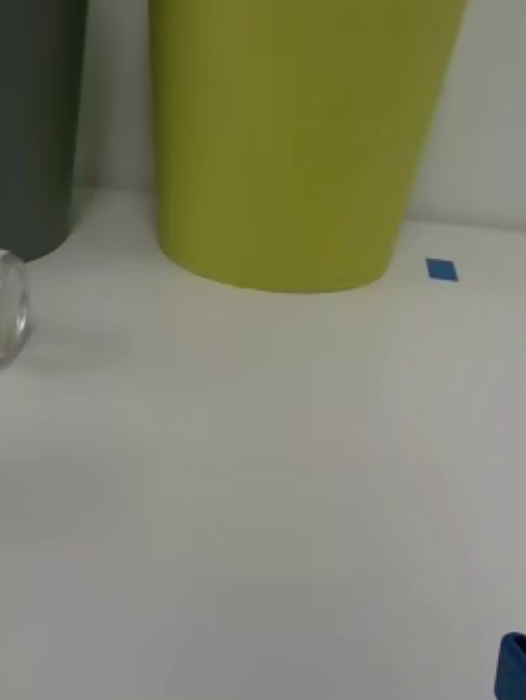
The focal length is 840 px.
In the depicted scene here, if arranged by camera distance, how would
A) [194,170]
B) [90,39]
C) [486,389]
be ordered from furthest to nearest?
1. [90,39]
2. [194,170]
3. [486,389]

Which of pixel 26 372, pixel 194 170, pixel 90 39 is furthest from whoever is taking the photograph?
pixel 90 39

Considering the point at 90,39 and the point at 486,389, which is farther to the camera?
the point at 90,39

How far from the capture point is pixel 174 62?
480 mm

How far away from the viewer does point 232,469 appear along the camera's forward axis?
1.126ft

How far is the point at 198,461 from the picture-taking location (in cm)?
34.5

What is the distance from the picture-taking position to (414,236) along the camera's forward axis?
0.64 meters

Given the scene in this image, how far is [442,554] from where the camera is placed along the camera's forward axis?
1.017 ft

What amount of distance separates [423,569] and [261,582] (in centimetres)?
6.1

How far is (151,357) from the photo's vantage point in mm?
422

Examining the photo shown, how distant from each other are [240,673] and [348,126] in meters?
0.32

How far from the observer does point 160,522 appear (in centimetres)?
30.6

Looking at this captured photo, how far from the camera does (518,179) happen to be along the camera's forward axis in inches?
26.04

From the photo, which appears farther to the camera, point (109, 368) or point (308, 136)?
point (308, 136)

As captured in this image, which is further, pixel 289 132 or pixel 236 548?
pixel 289 132

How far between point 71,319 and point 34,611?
221mm

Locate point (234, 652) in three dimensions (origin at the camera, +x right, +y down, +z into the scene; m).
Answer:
(-0.009, 0.095, 0.254)

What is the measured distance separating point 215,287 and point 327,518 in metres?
0.22

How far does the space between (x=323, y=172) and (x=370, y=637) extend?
28.7 centimetres

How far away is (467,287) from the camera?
0.56 metres

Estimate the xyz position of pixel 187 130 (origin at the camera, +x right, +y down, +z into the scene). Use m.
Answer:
(-0.044, -0.126, 0.491)

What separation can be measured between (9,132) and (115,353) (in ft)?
0.49

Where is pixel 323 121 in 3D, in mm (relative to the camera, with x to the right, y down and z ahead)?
(32, -122, 466)
